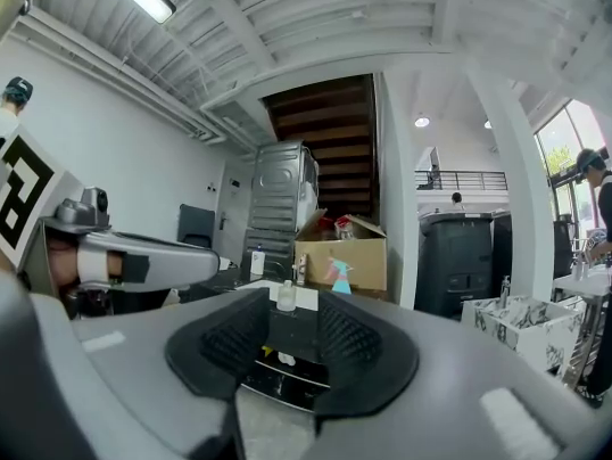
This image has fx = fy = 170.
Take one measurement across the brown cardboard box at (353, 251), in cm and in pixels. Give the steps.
Real span ≈ 52.9 cm
Edges: (295, 243), (386, 256)
Span in pixels = sqrt((386 - 295)^2 + (256 - 243)^2) = 92 px
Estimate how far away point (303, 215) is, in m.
1.42
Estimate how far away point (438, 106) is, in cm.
342.7
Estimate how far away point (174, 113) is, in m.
1.89
